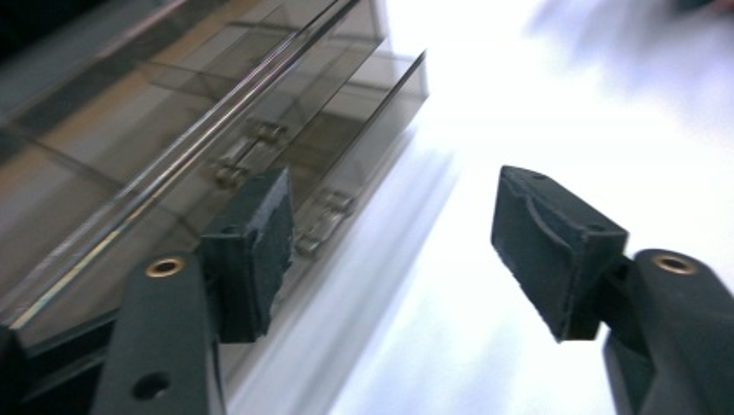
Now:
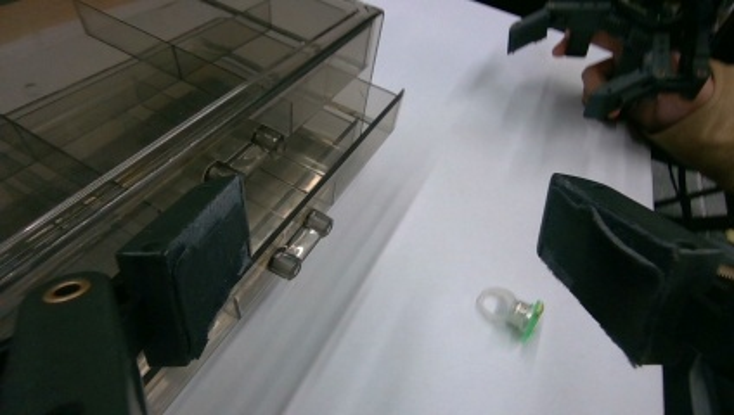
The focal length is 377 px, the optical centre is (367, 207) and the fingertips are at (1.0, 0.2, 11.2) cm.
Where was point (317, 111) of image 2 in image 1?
[335, 93]
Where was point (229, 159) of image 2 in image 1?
[237, 159]
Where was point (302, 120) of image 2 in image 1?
[318, 105]
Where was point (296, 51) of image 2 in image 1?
[290, 39]
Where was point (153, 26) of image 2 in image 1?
[194, 62]
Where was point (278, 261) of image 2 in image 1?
[300, 245]
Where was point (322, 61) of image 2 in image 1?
[318, 40]
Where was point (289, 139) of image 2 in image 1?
[307, 127]
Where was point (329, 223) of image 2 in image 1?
[351, 202]
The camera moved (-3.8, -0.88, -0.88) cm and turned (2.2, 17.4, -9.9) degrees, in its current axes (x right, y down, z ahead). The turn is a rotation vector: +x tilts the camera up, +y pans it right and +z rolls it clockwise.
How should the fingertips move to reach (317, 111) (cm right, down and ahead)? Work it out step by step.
In image 1: (335, 93)
Lens distortion: small
With the camera's turn undone = (335, 93) rotated by (-2.2, -17.4, 9.9) degrees = (235, 87)
Parallax in x = 235 − 317 = -82 px
Pixels from centre = 235 − 367 = -132 px
Depth = (focal length × move right − pixels from centre × move ahead) ÷ parallax = (377 × (-3.8) − (-132) × (-0.88)) ÷ (-82) = (-1432.6 − 116.16) ÷ (-82) = -1548.76 ÷ (-82) = 18.9 cm
Right of the camera = (x − centre x) × depth ÷ focal length = (317 − 367) × 18.9 ÷ 377 = -2.5 cm
Down from the camera = (y − centre y) × depth ÷ focal length = (111 − 207) × 18.9 ÷ 377 = -4.8 cm
Offset = (right, down, depth) − fingertips = (-2.5, -4.8, 18.9) − (1.0, 0.2, 11.2) = (-3.5, -5.0, 7.7) cm
Would the fingertips close on that exact spot? no
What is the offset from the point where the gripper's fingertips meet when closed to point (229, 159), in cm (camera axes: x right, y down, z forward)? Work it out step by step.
In image 1: (237, 159)
Lens distortion: small
With the camera's turn undone = (237, 159) rotated by (-2.2, -17.4, 9.9) degrees = (102, 131)
Parallax in x = 102 − 229 = -127 px
Pixels from centre = 102 − 367 = -265 px
Depth = (focal length × move right − pixels from centre × move ahead) ÷ parallax = (377 × (-3.8) − (-265) × (-0.88)) ÷ (-127) = (-1432.6 − 233.2) ÷ (-127) = -1665.8 ÷ (-127) = 13.1 cm
Right of the camera = (x − centre x) × depth ÷ focal length = (229 − 367) × 13.1 ÷ 377 = -4.8 cm
Down from the camera = (y − centre y) × depth ÷ focal length = (159 − 207) × 13.1 ÷ 377 = -1.7 cm
Offset = (right, down, depth) − fingertips = (-4.8, -1.7, 13.1) − (1.0, 0.2, 11.2) = (-5.8, -1.9, 1.9) cm
Would the fingertips close on that exact spot? no
